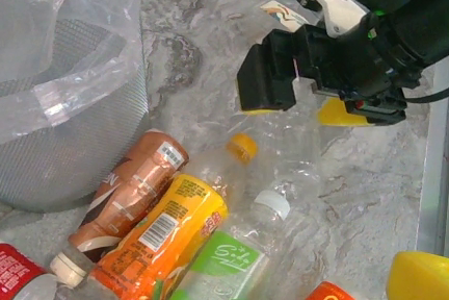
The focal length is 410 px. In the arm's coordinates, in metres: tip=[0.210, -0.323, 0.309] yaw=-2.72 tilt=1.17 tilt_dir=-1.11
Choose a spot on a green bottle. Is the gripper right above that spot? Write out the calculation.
Green bottle: at (219, 288)
Spot straight below the gripper: below the image
Error right in the image: about 0.009 m
Error up in the image: about 0.078 m
Image right, in the arm's axes = (cos(yaw), sin(yaw)) = (cos(-2.72), sin(-2.72)) = (-0.912, -0.409)
Image up, in the arm's axes = (-sin(yaw), cos(yaw)) = (0.409, -0.912)
Move = error right * image right + error up * image up = 0.009 * (-0.912, -0.409) + 0.078 * (0.409, -0.912) = (0.024, -0.075) m
Goal = tip + move = (0.210, -0.323) + (0.024, -0.075) = (0.234, -0.398) m
Length of the move = sqrt(0.024^2 + (-0.075)^2) = 0.079 m
Lined up (within 0.02 m)? 0.079 >= 0.02, so no
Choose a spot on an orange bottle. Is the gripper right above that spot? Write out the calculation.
Orange bottle: at (157, 240)
Spot straight below the gripper: below the image
Error right in the image: about -0.041 m
Error up in the image: about 0.117 m
Image right, in the arm's axes = (cos(yaw), sin(yaw)) = (cos(-2.72), sin(-2.72)) = (-0.912, -0.409)
Image up, in the arm's axes = (-sin(yaw), cos(yaw)) = (0.409, -0.912)
Move = error right * image right + error up * image up = -0.041 * (-0.912, -0.409) + 0.117 * (0.409, -0.912) = (0.085, -0.090) m
Goal = tip + move = (0.210, -0.323) + (0.085, -0.090) = (0.295, -0.413) m
Length of the move = sqrt(0.085^2 + (-0.090)^2) = 0.124 m
Lined up (within 0.02 m)? 0.124 >= 0.02, so no
